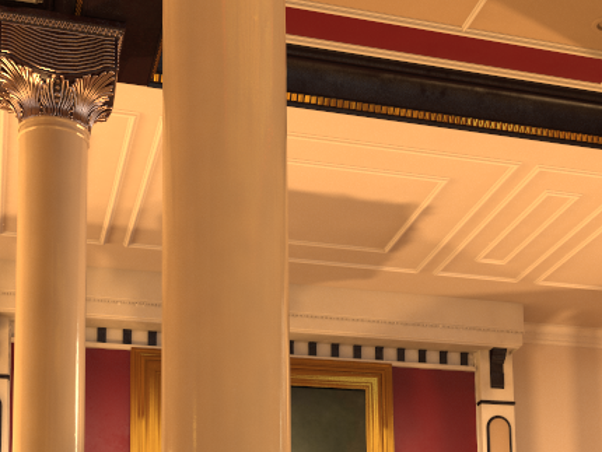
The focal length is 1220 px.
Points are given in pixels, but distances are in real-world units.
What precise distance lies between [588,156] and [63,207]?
431 cm

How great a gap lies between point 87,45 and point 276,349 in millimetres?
3954

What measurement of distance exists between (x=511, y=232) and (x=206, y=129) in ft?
24.6

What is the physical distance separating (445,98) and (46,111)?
2.53m

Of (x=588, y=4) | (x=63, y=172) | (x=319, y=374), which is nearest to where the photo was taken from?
(x=63, y=172)

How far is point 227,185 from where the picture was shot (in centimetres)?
347

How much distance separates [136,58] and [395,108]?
1.62 m

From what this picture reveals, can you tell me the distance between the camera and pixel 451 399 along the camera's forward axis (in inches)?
482

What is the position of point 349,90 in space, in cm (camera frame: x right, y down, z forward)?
(29, -80, 794)

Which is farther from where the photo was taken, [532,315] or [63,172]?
[532,315]

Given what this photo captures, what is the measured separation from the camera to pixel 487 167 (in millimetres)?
9575

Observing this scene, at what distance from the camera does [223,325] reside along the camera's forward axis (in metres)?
3.32

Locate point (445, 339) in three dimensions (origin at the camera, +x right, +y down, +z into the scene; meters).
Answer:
(1.41, 1.08, 12.07)

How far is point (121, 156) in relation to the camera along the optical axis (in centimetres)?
942

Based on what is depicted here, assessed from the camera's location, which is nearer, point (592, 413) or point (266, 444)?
point (266, 444)

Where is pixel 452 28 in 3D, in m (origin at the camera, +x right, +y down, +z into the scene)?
(0.88, -1.13, 7.61)

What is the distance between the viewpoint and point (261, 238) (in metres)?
3.45

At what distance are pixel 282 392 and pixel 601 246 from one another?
817 cm

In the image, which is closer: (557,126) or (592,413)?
(557,126)

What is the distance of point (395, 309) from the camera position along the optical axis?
39.5ft

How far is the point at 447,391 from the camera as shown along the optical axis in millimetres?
12277

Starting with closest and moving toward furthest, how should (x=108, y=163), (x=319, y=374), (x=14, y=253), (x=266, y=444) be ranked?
(x=266, y=444)
(x=108, y=163)
(x=14, y=253)
(x=319, y=374)

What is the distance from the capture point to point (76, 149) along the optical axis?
272 inches
